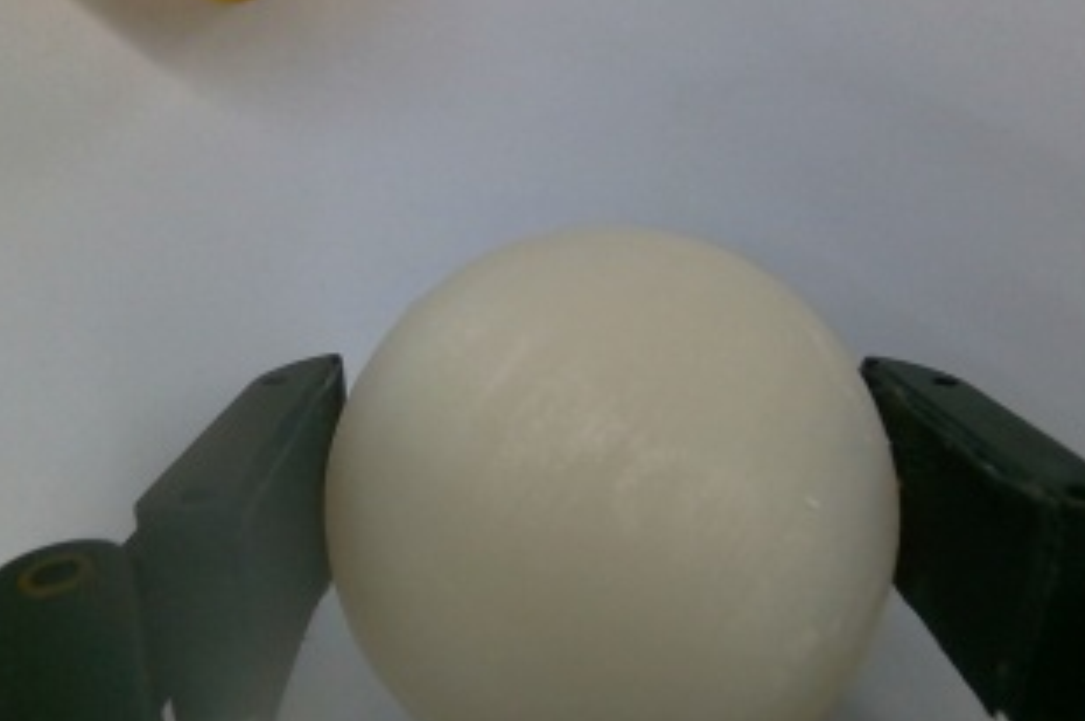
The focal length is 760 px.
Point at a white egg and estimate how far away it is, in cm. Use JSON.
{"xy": [614, 481], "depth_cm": 7.2}
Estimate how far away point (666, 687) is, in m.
0.070
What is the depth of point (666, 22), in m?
0.171
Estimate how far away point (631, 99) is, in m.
0.166
